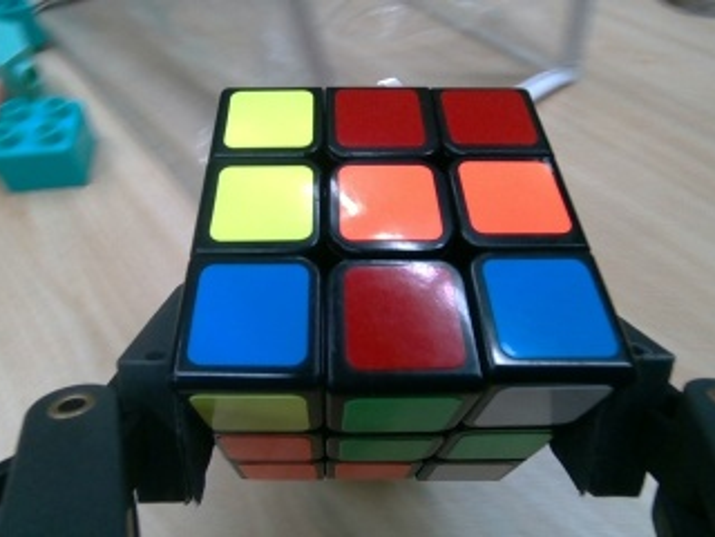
depth from camera for the point at (519, 220)
Give it in mm. Leave out the unit. 72
Which is closest to the camera between the point at (48, 175) and the point at (519, 323)? point at (519, 323)
How much farther into the scene does the point at (704, 164) lie than the point at (445, 157), in mm? Leave out the unit. 139
I'd like the distance from the camera to the point at (164, 446). Give it in mm. Leave out the unit. 66
How far is the point at (233, 79) from me, looking through this camera, in mm? Leave out the unit. 241
